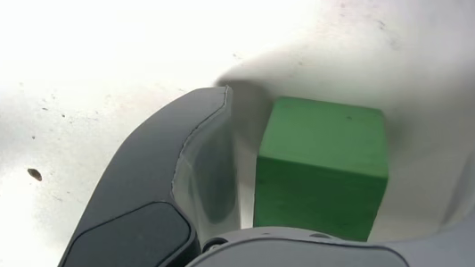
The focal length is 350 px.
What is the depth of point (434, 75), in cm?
12.0
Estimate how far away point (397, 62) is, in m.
0.121
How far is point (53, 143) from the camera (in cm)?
19.9
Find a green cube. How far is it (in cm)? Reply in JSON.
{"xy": [323, 154], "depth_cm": 11.0}
